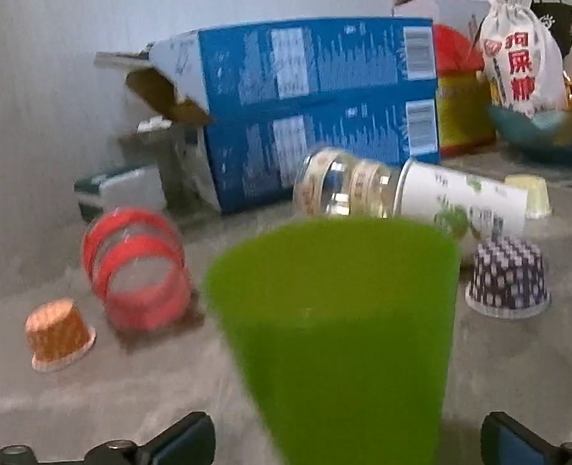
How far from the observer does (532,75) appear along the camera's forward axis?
0.48 meters

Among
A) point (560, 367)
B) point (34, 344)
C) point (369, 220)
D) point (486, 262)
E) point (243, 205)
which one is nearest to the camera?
point (369, 220)

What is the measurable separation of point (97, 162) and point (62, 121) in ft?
0.28

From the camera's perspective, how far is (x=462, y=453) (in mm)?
145

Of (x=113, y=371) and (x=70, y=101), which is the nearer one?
(x=113, y=371)

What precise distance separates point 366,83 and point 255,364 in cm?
47.7

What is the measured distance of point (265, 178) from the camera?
20.36 inches

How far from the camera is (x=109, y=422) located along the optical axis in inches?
7.92

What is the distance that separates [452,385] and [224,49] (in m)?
0.40

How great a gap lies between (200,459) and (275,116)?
42.5cm

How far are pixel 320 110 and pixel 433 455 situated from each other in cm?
43.3

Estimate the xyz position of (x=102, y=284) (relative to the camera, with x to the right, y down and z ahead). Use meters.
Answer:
(-0.110, 0.027, 0.268)

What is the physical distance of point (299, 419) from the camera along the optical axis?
0.12 m

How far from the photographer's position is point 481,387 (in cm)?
17.8

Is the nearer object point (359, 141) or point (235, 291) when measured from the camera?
point (235, 291)

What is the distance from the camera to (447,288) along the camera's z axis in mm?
114

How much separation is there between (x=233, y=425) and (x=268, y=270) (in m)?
0.08

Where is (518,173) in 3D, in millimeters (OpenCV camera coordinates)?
(262, -75, 496)

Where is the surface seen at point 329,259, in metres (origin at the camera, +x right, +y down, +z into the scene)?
(0.014, 0.009, 0.153)

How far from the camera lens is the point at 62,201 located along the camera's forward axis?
2.136ft

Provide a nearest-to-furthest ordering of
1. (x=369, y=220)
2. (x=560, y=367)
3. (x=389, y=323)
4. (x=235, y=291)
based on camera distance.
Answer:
(x=389, y=323)
(x=235, y=291)
(x=369, y=220)
(x=560, y=367)

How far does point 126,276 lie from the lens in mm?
268

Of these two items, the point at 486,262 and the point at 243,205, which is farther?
the point at 243,205
